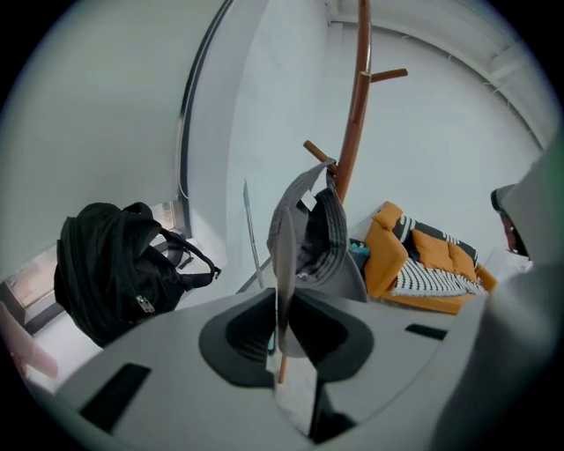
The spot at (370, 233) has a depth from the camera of 1035 mm.
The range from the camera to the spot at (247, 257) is 659 mm.
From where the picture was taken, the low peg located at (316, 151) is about 231 mm away.
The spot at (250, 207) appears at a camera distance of 543 mm.
